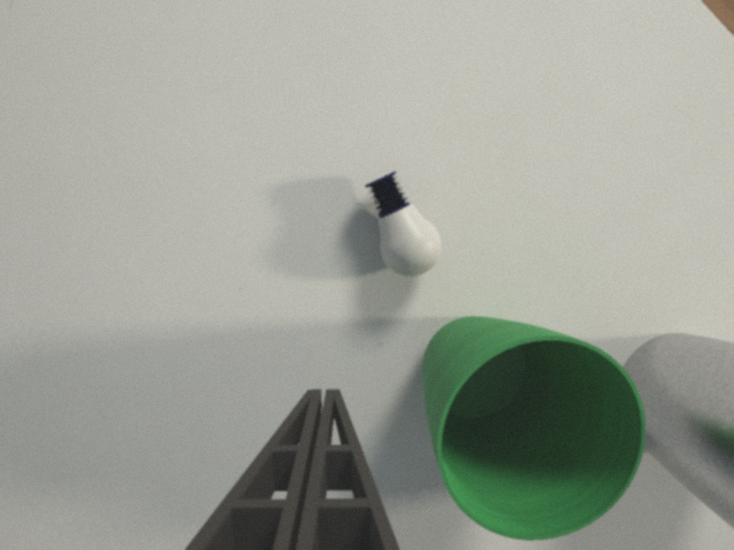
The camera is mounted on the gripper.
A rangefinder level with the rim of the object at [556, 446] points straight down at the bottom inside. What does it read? approximately 0.06 meters
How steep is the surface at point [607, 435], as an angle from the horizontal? approximately 84 deg
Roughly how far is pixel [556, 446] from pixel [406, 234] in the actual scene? approximately 0.08 meters
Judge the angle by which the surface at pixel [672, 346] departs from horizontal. approximately 84 deg
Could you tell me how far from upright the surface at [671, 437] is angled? approximately 3 deg
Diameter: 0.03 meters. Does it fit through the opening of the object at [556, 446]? yep
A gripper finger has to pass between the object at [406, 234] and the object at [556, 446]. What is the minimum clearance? approximately 0.02 meters
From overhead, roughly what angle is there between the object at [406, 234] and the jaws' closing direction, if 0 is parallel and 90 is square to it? approximately 66 deg
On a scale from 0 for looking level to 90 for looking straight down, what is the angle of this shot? approximately 81 deg
